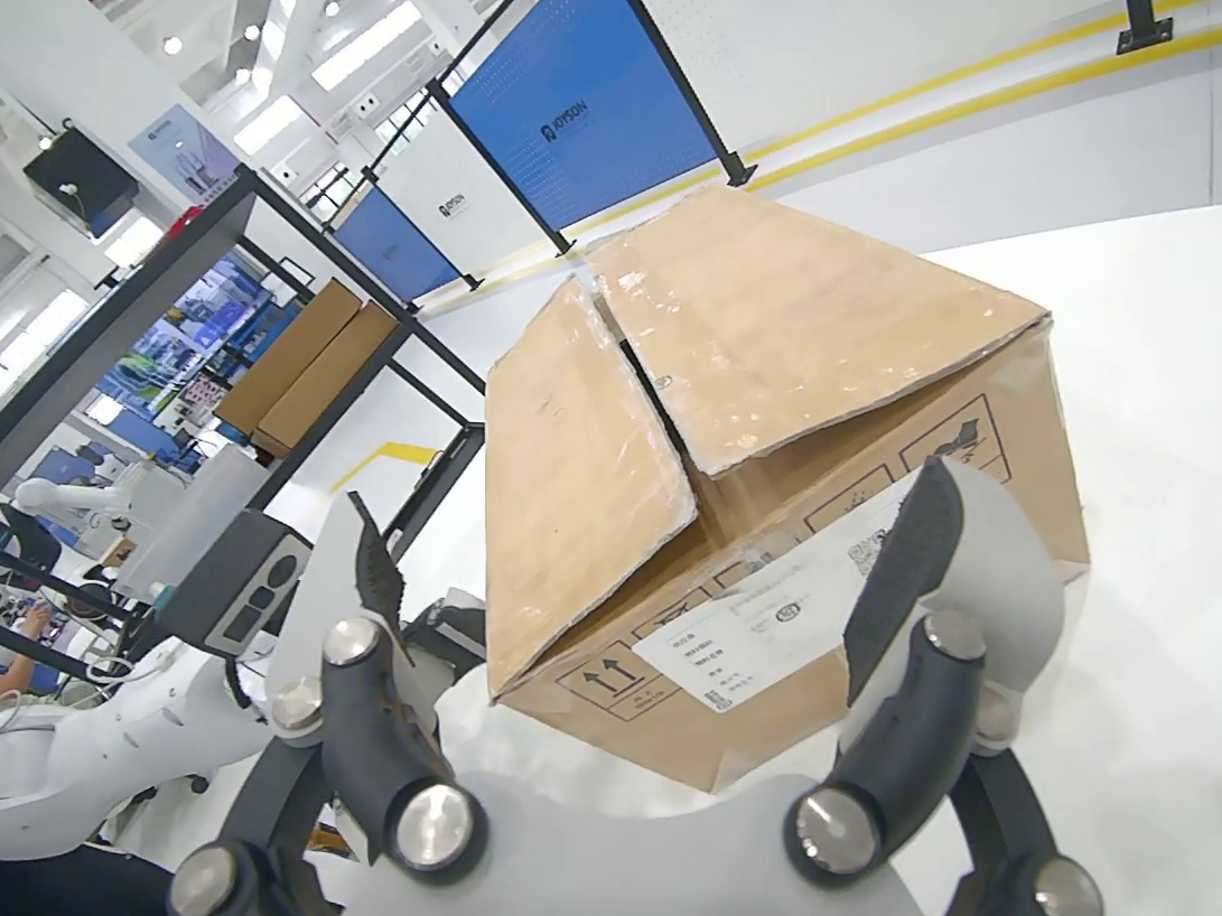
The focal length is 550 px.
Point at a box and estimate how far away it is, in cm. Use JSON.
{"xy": [745, 398], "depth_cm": 20.6}
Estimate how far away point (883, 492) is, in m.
0.198
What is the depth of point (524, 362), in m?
0.358
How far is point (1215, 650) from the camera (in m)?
0.219
